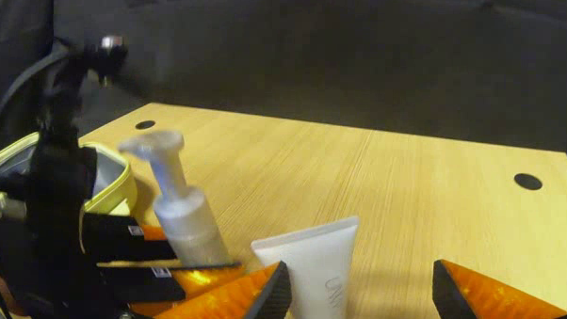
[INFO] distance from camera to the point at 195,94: 0.37 m.
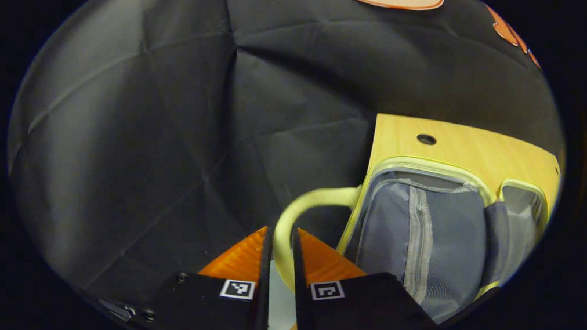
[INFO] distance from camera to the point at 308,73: 0.45 m.
